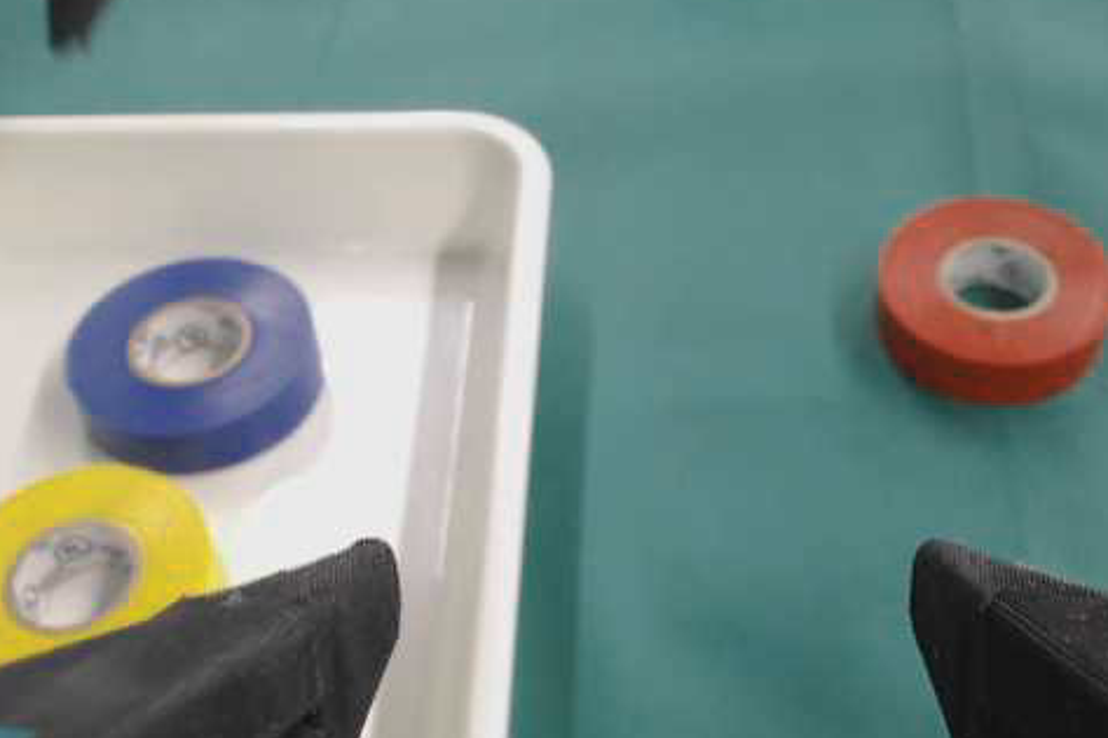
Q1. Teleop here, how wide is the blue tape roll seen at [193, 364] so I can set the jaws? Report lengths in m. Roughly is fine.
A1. Something like 0.07 m.

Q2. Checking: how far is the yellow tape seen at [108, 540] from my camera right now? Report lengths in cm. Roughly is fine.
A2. Around 42 cm.

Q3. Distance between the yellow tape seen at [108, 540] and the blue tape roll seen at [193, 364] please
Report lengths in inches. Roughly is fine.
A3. They're about 3 in apart.

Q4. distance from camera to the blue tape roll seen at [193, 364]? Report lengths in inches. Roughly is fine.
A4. Estimated at 18 in.

